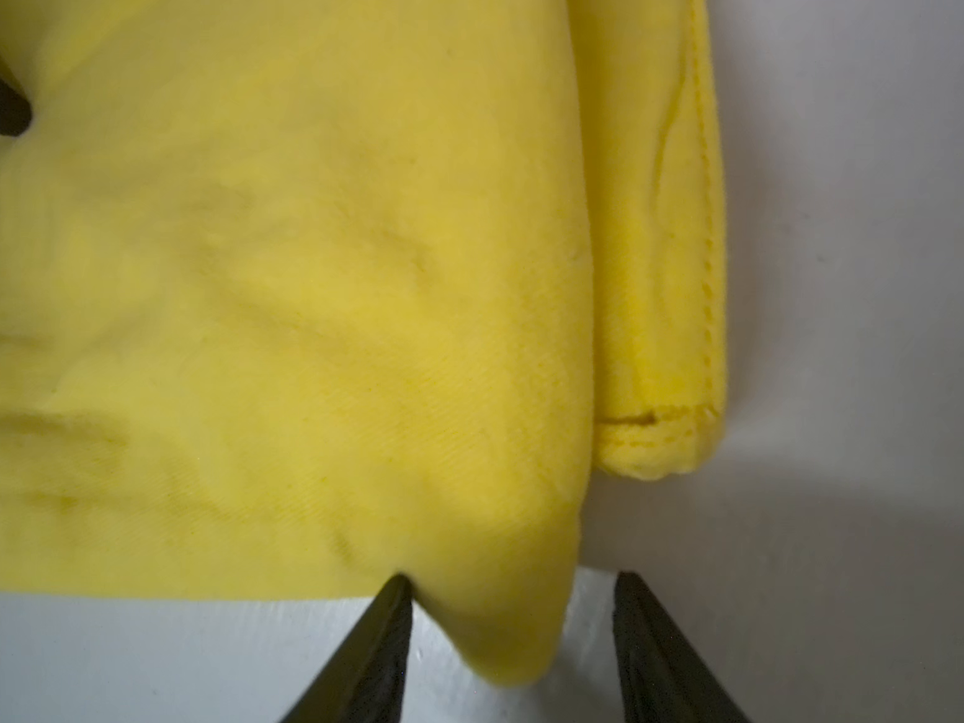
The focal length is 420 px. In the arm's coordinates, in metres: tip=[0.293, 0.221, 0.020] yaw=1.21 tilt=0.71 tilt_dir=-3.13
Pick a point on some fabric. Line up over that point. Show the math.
Fabric: pixel (334, 252)
Where the gripper would land: (505, 605)
Error right in the picture ~ -0.035 m
Error up in the picture ~ 0.074 m
Picture right, in the arm's axes = (cos(yaw), sin(yaw)) = (cos(1.21), sin(1.21)) = (0.353, 0.936)
Picture up, in the arm's axes = (-sin(yaw), cos(yaw)) = (-0.936, 0.353)
Move = error right * picture right + error up * picture up = -0.035 * (0.353, 0.936) + 0.074 * (-0.936, 0.353) = (-0.082, -0.007) m
New position = tip + move = (0.293, 0.221) + (-0.082, -0.007) = (0.211, 0.214) m
Length of the move = sqrt((-0.082)**2 + (-0.007)**2) = 0.082 m
Lined up before the move (within 0.02 m)? 0.082 >= 0.02, so no
